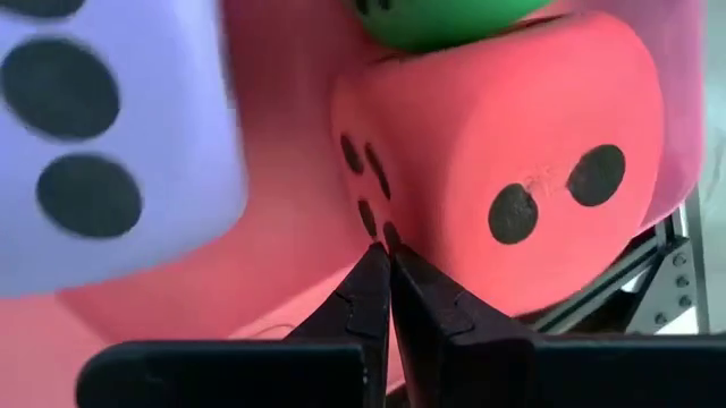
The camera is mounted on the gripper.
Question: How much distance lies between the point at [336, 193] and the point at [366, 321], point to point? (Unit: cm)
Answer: Around 10.8 cm.

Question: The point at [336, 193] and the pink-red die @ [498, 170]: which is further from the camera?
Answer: The point at [336, 193].

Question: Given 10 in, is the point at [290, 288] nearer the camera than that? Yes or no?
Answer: Yes.

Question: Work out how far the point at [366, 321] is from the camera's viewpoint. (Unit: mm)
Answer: Around 63 mm.

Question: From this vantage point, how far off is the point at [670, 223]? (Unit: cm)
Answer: Around 22.2 cm.

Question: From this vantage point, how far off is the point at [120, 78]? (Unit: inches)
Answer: Around 2.5 in.

